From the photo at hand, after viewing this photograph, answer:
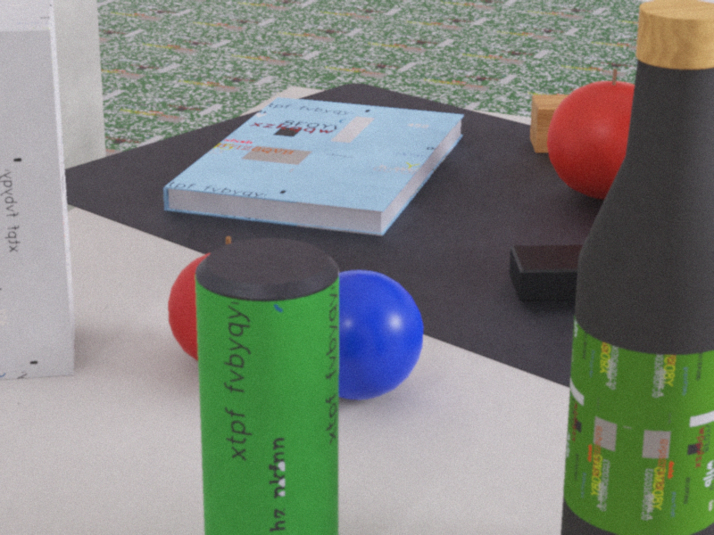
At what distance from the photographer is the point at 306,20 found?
525.1cm

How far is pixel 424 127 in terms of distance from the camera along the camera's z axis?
1.12 metres

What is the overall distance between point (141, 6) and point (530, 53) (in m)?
1.41

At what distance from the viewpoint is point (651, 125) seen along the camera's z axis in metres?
0.54

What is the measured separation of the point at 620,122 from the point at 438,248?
0.15m

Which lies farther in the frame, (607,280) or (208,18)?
(208,18)

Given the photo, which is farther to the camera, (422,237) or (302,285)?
(422,237)

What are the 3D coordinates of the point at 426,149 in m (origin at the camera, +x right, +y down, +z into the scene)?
(0.047, -0.081, 1.074)

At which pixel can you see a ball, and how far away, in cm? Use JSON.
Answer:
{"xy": [376, 334], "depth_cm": 73.2}

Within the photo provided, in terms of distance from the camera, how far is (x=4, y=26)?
72.3 centimetres

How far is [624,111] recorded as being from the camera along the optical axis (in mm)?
989

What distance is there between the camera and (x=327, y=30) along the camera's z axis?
5117 millimetres

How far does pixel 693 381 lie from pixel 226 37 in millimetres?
4576

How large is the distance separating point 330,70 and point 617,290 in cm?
416.3

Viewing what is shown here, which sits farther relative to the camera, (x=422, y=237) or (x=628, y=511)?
(x=422, y=237)

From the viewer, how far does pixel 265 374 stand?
56.7 cm

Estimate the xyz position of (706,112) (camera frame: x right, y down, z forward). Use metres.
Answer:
(0.119, -0.053, 0.534)

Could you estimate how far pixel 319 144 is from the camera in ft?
3.55
